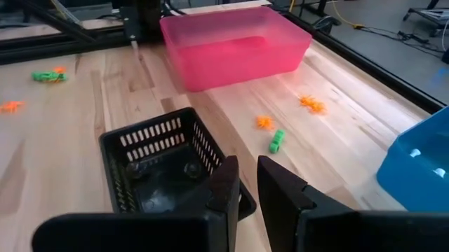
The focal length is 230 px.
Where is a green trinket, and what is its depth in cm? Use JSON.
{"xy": [278, 141], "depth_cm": 31.0}
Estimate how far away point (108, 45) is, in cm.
49.5
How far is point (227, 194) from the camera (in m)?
0.067
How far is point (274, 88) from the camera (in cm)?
41.7
